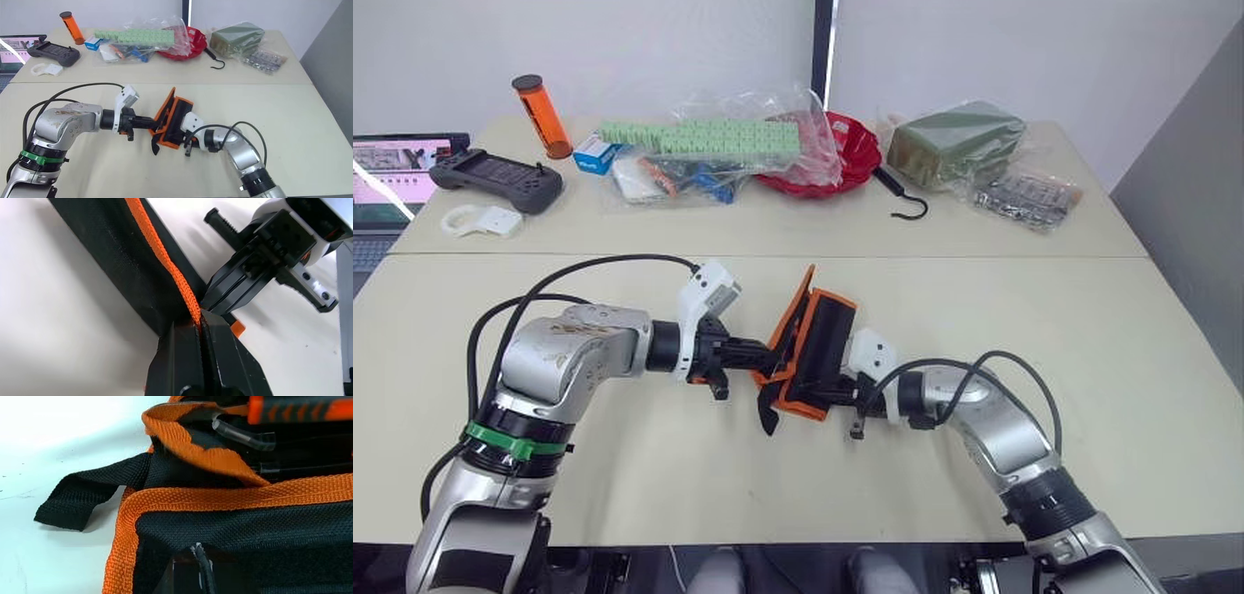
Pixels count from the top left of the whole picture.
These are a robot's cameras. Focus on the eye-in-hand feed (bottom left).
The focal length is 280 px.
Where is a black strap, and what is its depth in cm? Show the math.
Location: (78, 500)
Endpoints: (47, 525), (132, 457)
Size in the image = sqrt((132 - 47)^2 + (525 - 457)^2) = 109 px
True size: about 4.8 cm
Distance = focal length * true size / size in the image = 280 * 4.8 / 109 = 12.3 cm
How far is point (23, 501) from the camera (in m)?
0.138
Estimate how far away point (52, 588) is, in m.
0.107
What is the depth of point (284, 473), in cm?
11.1
